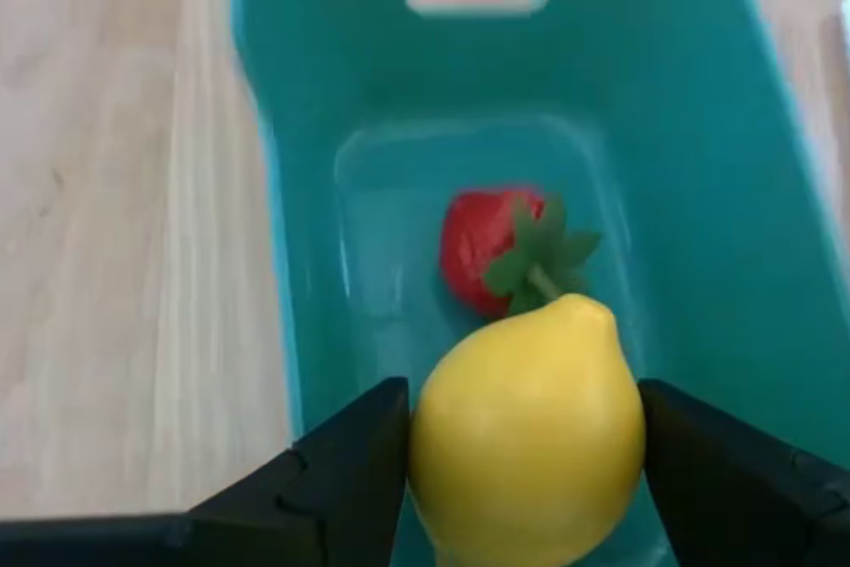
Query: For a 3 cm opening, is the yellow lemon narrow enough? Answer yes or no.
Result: no
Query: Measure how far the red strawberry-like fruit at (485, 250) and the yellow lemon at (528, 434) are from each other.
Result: I get 5.8 cm.
